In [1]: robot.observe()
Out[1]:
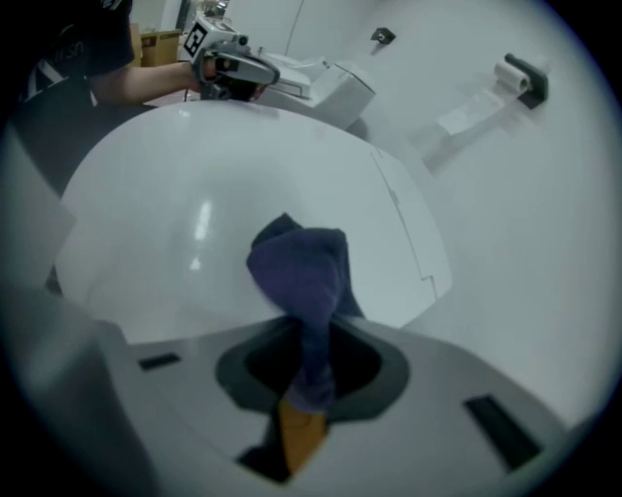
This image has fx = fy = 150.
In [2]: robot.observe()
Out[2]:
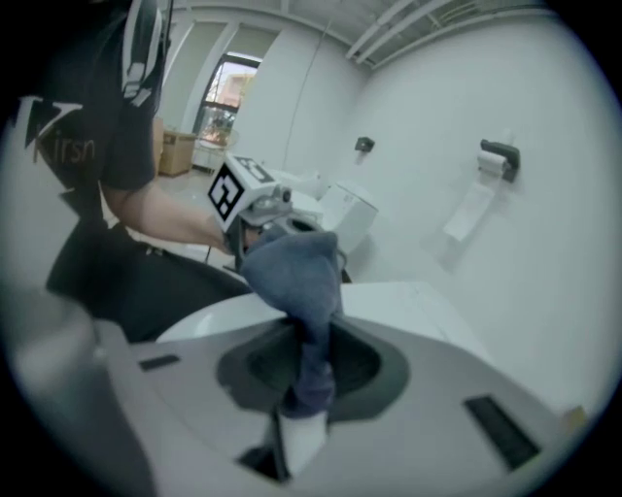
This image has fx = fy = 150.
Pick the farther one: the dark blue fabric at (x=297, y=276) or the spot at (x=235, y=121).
the spot at (x=235, y=121)
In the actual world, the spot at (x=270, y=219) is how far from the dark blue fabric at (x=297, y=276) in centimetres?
approx. 9.3 cm
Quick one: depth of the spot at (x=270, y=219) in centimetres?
approx. 17.1 cm
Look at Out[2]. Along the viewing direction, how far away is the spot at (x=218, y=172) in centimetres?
approx. 14.8 cm
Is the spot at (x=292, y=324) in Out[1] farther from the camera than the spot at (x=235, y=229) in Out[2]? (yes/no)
no
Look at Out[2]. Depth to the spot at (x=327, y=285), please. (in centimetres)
approx. 10.6 cm
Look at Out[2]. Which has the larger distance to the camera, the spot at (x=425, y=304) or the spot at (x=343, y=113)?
the spot at (x=343, y=113)
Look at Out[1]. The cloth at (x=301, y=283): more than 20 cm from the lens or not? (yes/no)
no
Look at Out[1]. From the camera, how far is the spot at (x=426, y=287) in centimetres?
approx. 21.5 cm
